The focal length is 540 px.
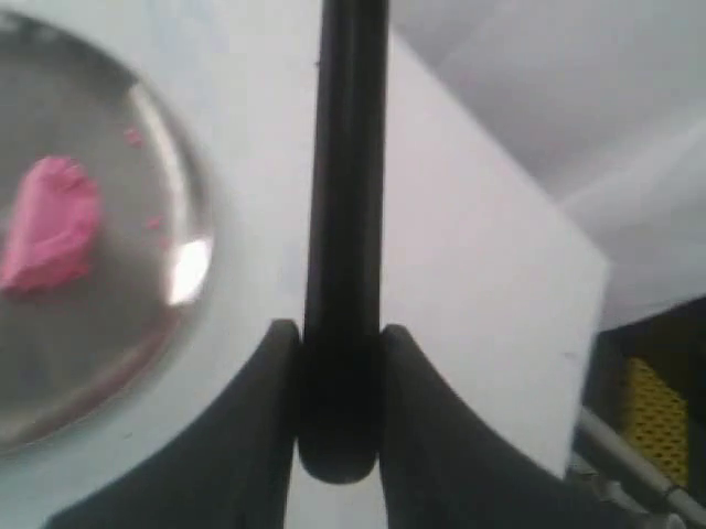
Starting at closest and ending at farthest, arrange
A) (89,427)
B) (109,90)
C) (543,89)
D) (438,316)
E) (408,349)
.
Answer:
1. (408,349)
2. (89,427)
3. (109,90)
4. (438,316)
5. (543,89)

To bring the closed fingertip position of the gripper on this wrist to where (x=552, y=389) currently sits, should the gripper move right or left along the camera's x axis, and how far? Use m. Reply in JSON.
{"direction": "right", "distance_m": 0.194}

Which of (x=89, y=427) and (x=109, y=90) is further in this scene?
(x=109, y=90)

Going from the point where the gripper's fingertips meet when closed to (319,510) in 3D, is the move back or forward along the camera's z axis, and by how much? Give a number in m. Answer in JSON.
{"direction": "back", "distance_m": 0.062}

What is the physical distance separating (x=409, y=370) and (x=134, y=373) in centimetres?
29.8

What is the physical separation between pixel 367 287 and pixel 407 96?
1.716 feet

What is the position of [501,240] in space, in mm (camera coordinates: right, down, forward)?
(161, 2, 584)

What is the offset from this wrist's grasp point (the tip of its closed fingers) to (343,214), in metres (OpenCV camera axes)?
(-0.003, -0.039, -0.008)

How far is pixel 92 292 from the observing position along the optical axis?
353mm

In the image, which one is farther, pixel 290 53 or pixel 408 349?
pixel 290 53

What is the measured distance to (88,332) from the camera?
0.343 m

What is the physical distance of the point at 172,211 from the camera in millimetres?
398

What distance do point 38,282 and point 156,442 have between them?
0.122m

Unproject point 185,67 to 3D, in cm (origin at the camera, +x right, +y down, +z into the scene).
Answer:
(-14.1, -14.6, 46.6)

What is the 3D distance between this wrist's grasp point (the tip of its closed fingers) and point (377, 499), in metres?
0.313

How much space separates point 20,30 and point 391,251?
339mm

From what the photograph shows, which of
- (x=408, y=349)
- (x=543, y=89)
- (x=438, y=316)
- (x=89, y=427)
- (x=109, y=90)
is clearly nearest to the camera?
(x=408, y=349)

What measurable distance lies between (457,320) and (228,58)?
1.042 feet

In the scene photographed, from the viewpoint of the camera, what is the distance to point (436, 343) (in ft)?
1.588

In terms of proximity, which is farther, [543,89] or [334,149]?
[543,89]

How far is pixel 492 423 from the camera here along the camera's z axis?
1.570 feet

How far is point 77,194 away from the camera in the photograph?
0.366 m

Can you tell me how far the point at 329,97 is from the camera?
0.116 m

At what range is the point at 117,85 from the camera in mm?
423

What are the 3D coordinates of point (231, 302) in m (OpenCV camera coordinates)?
(-0.089, 0.047, 0.402)

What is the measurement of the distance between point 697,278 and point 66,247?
0.694 m

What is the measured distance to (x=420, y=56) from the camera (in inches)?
25.85
